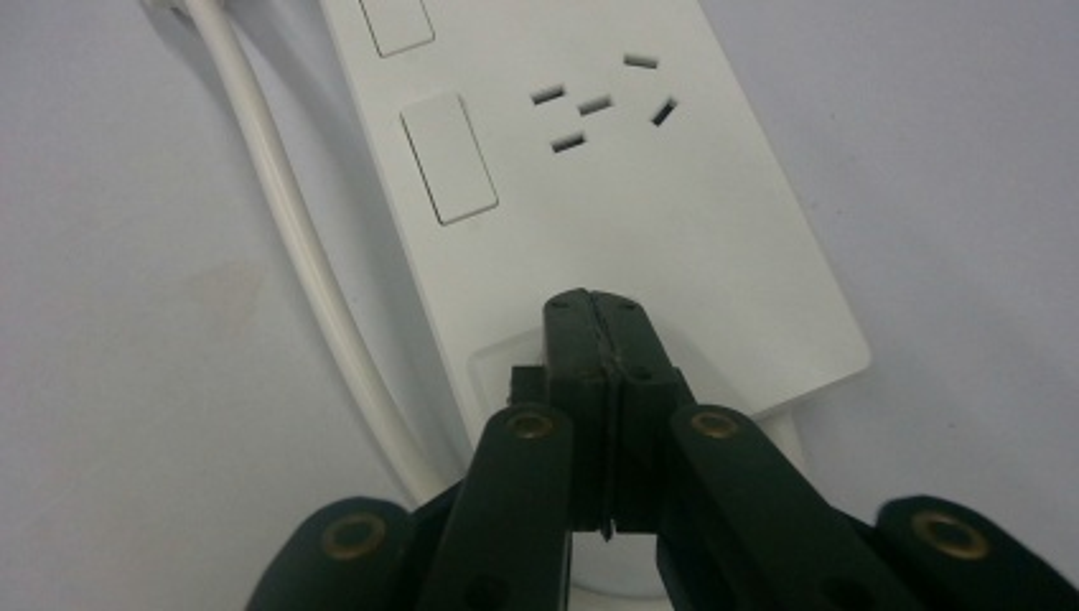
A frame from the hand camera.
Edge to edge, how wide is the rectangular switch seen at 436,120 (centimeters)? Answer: 1.4 cm wide.
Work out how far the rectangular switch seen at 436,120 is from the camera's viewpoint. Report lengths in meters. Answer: That's 0.125 m.
